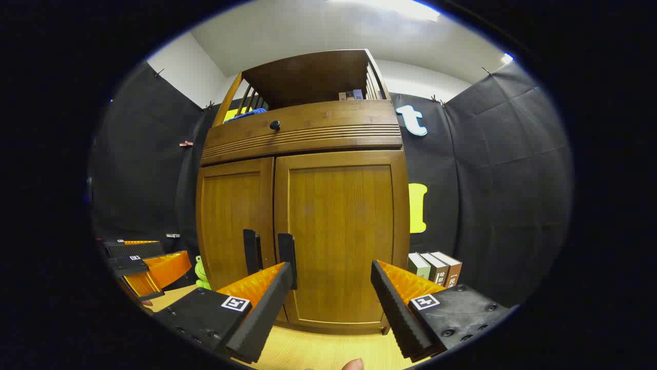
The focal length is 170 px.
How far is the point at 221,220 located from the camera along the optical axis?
1.136 ft

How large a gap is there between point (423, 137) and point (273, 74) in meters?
0.91

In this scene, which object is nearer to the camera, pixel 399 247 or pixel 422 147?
pixel 399 247

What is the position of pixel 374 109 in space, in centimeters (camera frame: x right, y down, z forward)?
(10.6, -21.3, 33.5)

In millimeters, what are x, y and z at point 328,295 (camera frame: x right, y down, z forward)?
(-3, 263, 287)

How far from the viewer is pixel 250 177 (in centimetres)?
35.1

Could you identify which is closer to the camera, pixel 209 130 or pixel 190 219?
pixel 209 130

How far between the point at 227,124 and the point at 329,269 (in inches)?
20.36

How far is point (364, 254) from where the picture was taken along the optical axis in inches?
11.38

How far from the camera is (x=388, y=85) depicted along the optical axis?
94.5 cm

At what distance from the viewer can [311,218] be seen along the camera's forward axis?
1.037 ft

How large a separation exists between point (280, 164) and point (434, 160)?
0.88 metres

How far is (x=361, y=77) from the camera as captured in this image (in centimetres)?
57.2

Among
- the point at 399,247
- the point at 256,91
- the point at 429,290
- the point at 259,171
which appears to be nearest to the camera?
the point at 429,290

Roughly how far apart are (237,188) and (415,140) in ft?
3.09

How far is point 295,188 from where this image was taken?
33.0 centimetres

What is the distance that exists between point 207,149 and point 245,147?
16.5 cm

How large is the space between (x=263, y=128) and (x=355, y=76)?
53.5cm

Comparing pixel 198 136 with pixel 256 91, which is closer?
pixel 256 91

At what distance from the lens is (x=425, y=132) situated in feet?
2.74

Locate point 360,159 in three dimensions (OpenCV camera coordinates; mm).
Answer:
(61, -67, 316)

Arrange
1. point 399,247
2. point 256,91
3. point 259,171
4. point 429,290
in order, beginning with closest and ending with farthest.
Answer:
point 429,290, point 399,247, point 259,171, point 256,91

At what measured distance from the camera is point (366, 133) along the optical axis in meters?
0.33
